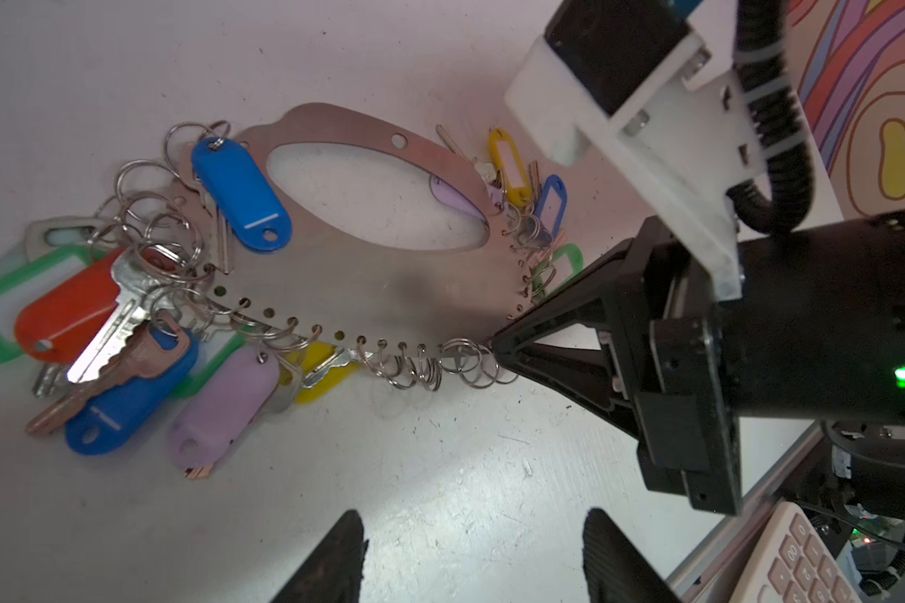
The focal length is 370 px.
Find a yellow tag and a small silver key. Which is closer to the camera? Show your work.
Yellow tag: pixel (502, 147), depth ≈ 23.4 cm
Small silver key: pixel (129, 275), depth ≈ 13.7 cm
Depths: 13.7 < 23.4
Closer: small silver key
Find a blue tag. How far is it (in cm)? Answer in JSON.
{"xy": [235, 181], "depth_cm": 15.7}
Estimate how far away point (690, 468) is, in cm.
10.9
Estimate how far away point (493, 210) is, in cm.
22.6
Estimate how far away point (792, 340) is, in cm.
10.3
